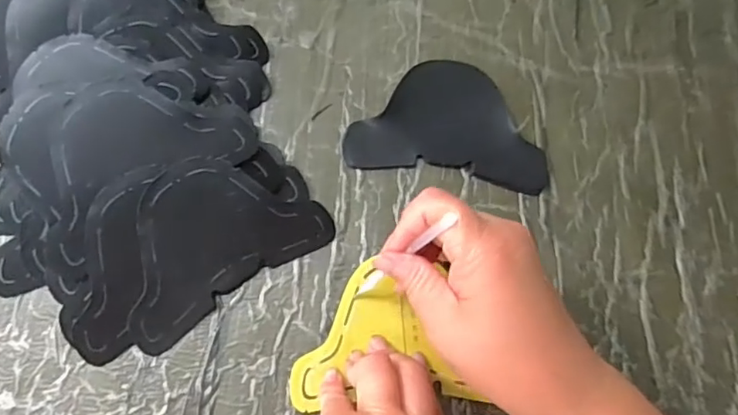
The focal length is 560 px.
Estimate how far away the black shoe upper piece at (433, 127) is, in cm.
38.6
